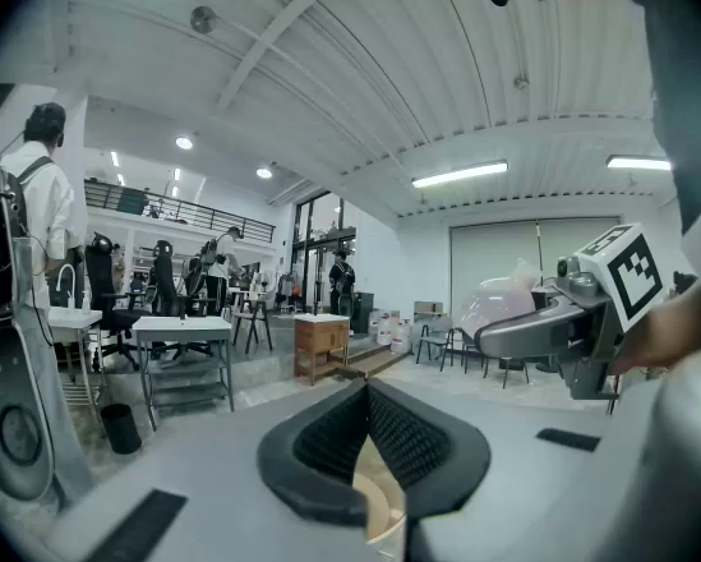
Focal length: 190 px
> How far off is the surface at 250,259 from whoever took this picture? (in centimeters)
Depth: 759.5 cm.
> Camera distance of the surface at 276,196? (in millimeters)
Roughly 7480 mm.
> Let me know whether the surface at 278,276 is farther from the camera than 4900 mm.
Yes
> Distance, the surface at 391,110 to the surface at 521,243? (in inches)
Approximately 124.7 in.
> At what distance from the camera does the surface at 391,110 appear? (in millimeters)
It's 1543 mm away.
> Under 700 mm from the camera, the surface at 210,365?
No
